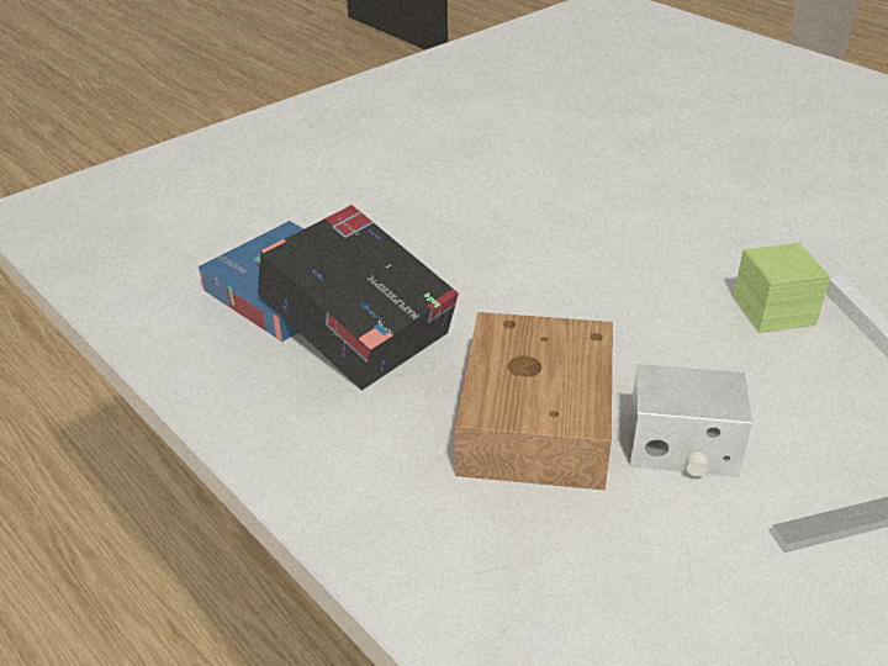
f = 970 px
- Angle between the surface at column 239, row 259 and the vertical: 90°
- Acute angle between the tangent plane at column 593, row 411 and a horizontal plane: 0°
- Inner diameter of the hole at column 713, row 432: 0.9 centimetres
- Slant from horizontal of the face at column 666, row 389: 0°
